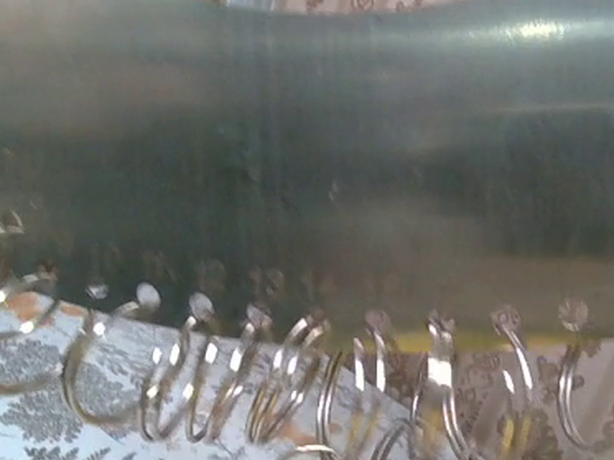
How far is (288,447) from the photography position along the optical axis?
51.2 centimetres

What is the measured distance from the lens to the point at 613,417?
539mm

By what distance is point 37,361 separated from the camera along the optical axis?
1.779 ft

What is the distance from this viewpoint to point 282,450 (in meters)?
0.509

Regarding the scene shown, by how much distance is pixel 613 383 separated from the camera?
0.539 metres

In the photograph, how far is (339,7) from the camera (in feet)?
2.444
